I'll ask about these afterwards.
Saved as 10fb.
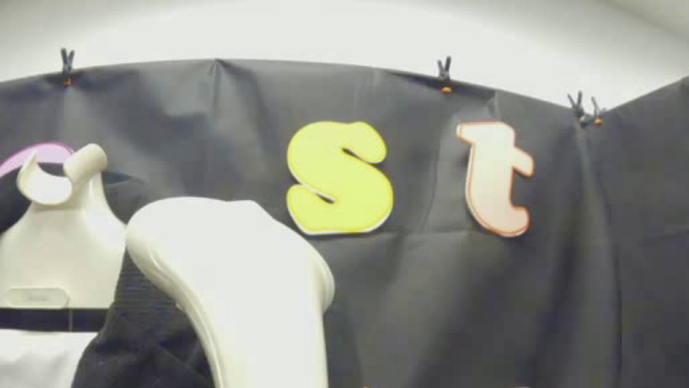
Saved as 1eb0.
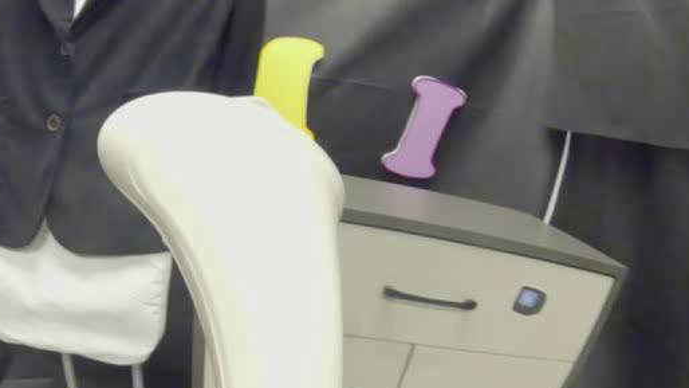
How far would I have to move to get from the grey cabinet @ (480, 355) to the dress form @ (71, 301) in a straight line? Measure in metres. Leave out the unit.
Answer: 0.542
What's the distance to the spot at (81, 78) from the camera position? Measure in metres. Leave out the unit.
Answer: 0.488
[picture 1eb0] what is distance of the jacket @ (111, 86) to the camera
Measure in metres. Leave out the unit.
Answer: 0.495
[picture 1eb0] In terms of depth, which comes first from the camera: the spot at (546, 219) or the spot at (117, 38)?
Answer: spot at (117, 38)
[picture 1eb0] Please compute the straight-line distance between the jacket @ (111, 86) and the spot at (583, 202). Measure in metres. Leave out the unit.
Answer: 1.012
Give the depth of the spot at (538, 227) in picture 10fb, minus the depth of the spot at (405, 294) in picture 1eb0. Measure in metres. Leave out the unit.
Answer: 0.367
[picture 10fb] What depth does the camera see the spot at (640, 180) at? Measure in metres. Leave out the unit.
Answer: 0.796
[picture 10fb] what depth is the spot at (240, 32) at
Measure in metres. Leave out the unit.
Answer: 0.890
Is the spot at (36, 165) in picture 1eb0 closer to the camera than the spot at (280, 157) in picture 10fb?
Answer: Yes.
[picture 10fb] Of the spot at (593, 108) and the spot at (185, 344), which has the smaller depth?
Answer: spot at (185, 344)
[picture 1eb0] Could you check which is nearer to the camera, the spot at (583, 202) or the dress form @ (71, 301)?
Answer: dress form @ (71, 301)
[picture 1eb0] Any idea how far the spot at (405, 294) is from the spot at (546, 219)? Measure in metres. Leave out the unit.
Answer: 0.761
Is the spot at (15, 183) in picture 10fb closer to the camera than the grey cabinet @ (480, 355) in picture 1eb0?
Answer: Yes.
